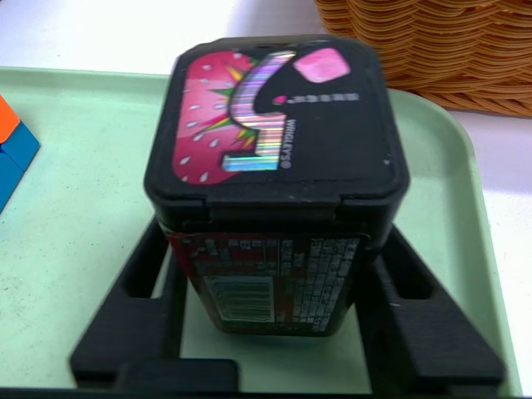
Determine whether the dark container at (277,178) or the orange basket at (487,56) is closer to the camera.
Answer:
dark container
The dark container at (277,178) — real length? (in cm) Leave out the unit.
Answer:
8.6
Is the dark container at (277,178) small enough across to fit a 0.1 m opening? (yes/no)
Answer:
yes
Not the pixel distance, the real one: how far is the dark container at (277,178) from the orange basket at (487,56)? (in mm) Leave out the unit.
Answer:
135
